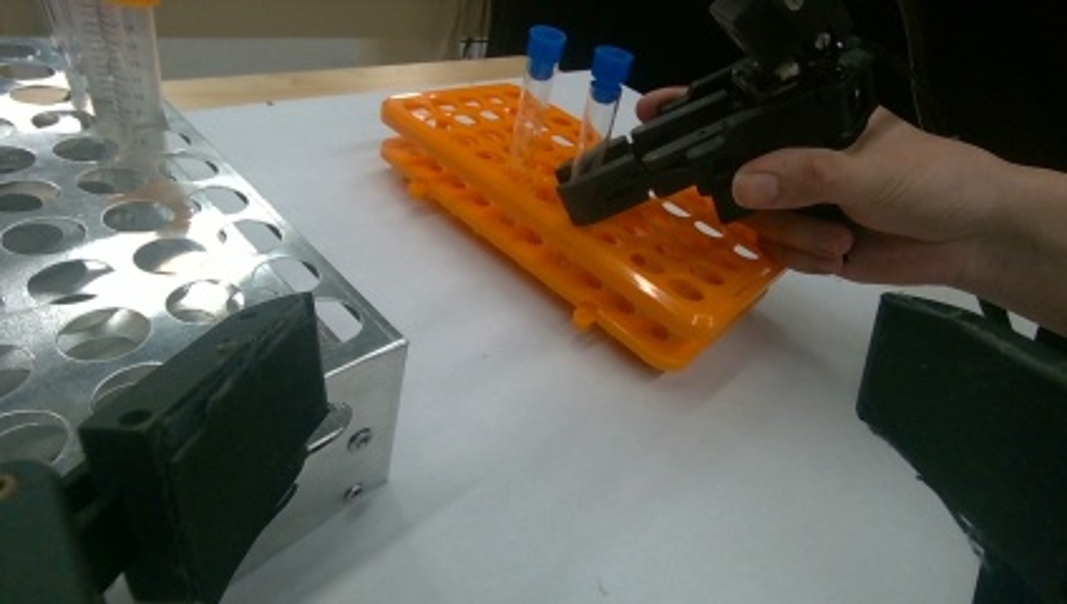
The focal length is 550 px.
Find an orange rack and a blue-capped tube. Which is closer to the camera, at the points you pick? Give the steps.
Orange rack: pixel (660, 273), depth ≈ 26.7 cm
Blue-capped tube: pixel (612, 61), depth ≈ 23.1 cm
Depths: 23.1 < 26.7
Answer: blue-capped tube
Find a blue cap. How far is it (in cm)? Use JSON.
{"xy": [547, 44], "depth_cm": 24.2}
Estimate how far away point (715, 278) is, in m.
0.27
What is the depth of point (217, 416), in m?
0.06
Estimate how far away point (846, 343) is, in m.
0.34
